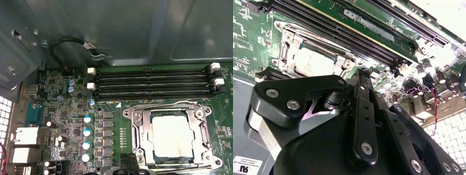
Operator: Work out how far pixel (x=15, y=158) is from the camera's viewpoint. Use a full sentence.
Robot: In camera coordinates, pixel (x=15, y=158) has a depth of 158 mm.
Operator: Determine the distance from the cpu cover @ (x=203, y=131) to pixel (x=132, y=137). Use a full sentence.
Robot: Measured point to point, the cpu cover @ (x=203, y=131) and pixel (x=132, y=137) are 78 mm apart.
Operator: Of the two, pixel (x=132, y=137) and pixel (x=106, y=61), which is closest to the camera? Use a full sentence.
Robot: Of pixel (x=132, y=137) and pixel (x=106, y=61), nearest the camera position is pixel (x=132, y=137).
